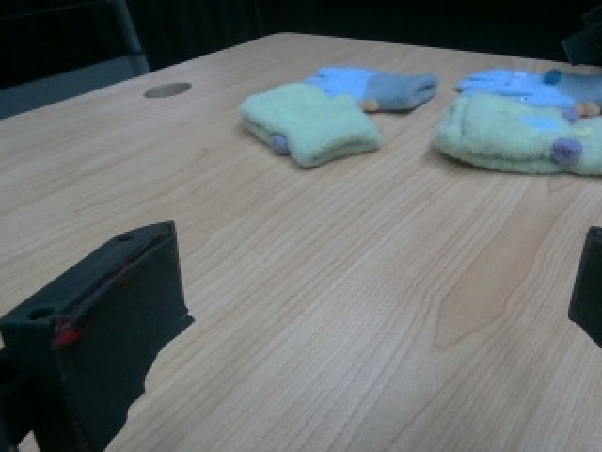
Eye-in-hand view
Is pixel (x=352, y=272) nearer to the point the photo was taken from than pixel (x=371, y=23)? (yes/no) Yes
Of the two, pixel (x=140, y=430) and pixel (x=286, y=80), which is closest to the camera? Pixel (x=140, y=430)
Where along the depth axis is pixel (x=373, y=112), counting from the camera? Around 13.0 in
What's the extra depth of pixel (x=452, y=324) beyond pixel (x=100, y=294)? Around 3.4 in
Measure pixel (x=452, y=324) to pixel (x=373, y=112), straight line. Around 8.7 in
